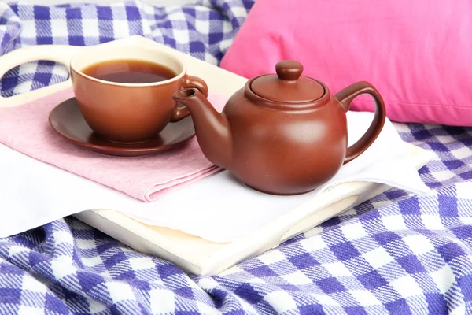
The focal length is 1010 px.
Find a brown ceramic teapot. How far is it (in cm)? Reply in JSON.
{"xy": [282, 130], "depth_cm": 92.9}
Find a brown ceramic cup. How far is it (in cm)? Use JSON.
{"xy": [130, 99], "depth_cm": 98.4}
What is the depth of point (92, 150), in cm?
101.3
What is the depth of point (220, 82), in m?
1.208
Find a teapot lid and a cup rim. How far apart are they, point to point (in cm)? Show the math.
Teapot lid: pixel (287, 84), depth ≈ 94.6 cm
Cup rim: pixel (130, 84), depth ≈ 97.6 cm
Gap in the image plane ≈ 14.9 cm
Depth gap = 97.6 − 94.6 = 3.0 cm
Straight-line distance = √(gap in the image plane² + depth gap²) = √(14.9² + 3.0²) = 15.2 cm
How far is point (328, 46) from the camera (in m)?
1.212
